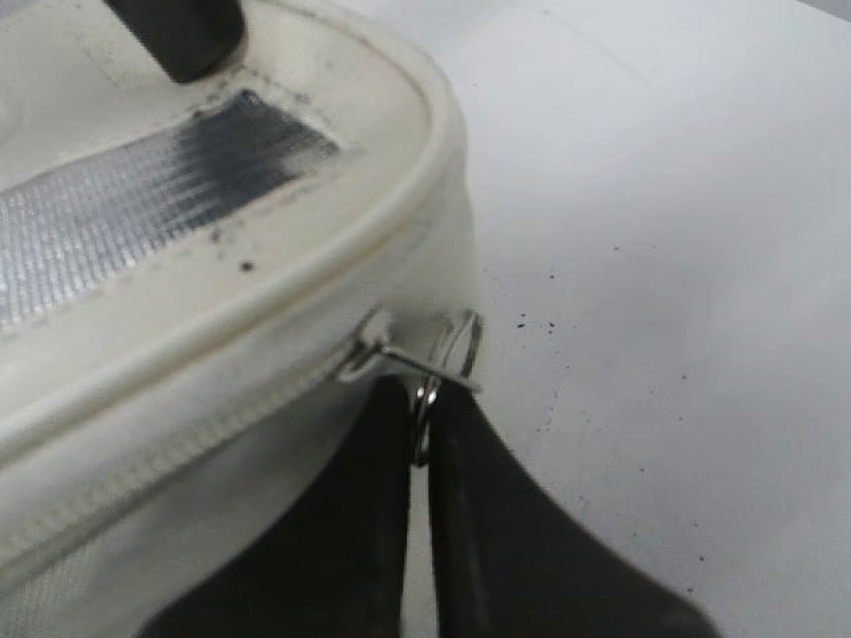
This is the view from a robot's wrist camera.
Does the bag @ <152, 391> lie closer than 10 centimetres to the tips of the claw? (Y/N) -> Y
